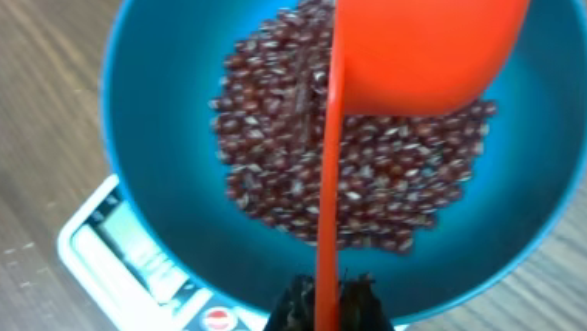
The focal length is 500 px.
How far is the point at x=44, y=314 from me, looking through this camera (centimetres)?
27.5 centimetres
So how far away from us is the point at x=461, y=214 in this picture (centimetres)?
20.0 centimetres
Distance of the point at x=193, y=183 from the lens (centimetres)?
20.7 centimetres
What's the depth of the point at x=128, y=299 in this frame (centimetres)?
25.2 centimetres
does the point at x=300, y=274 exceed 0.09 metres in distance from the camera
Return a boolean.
true
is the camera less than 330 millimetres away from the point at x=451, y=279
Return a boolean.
true
